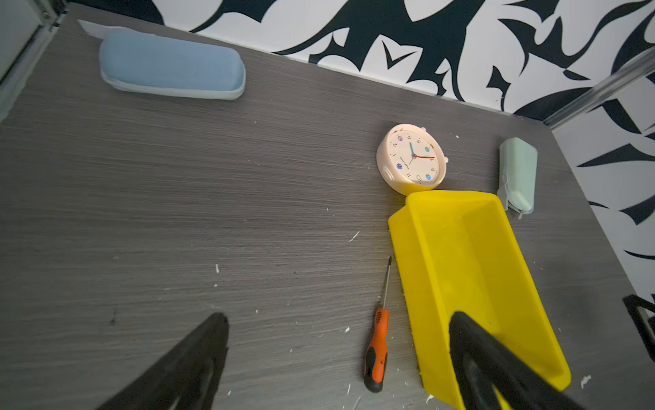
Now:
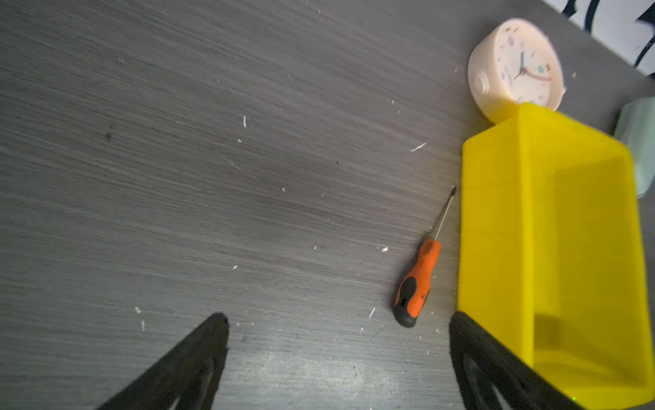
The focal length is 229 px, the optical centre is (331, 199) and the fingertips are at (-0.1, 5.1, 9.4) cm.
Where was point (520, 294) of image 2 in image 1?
[443, 337]
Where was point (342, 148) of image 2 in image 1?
[296, 260]
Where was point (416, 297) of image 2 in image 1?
[377, 364]
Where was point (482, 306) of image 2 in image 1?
[429, 352]
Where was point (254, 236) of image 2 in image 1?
[240, 359]
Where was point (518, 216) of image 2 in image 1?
[428, 277]
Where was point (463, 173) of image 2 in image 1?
[393, 244]
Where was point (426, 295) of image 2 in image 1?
[385, 359]
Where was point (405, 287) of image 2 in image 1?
[368, 357]
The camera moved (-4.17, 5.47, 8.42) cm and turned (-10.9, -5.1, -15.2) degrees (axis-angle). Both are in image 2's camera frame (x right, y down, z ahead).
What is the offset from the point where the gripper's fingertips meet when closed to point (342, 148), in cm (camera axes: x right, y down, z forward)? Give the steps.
Same point in image 1: (296, 260)
Lens distortion: small, but non-square pixels can throw off triangulation
Depth ~ 23.5 cm
Right of the camera ~ 1.1 cm
Down from the camera ~ -4.8 cm
Offset = (right, down, depth) - fingertips = (1.1, -4.8, 23.5) - (-0.1, 5.1, 9.4) = (1.2, -9.9, 14.1) cm
Would the fingertips close on that exact spot? no
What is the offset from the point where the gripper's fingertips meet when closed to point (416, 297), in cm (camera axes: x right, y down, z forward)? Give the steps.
Same point in image 1: (377, 364)
Lens distortion: small, but non-square pixels can throw off triangulation
Depth ~ 20.8 cm
Right of the camera ~ 7.7 cm
Down from the camera ~ 8.4 cm
Offset = (right, down, depth) - fingertips = (7.7, 8.4, 20.8) - (-0.1, 5.1, 9.4) = (7.8, 3.3, 11.4) cm
Would the fingertips close on that exact spot? no
